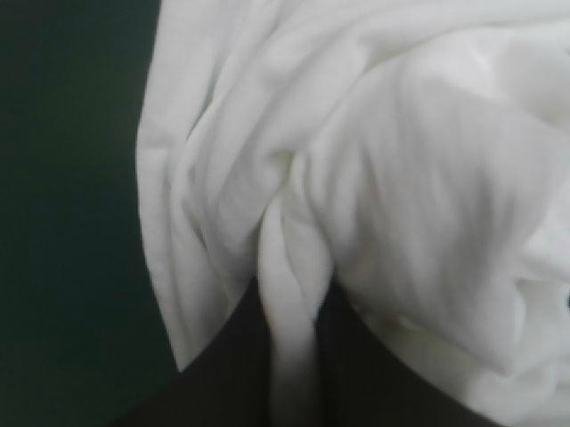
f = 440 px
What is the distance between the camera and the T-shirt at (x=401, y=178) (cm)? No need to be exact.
10

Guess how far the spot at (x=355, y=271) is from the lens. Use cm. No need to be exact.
10

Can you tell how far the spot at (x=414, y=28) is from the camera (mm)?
103

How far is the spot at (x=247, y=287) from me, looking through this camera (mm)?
122

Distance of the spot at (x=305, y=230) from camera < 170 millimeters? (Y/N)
Y

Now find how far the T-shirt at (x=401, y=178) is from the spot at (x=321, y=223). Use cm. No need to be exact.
2

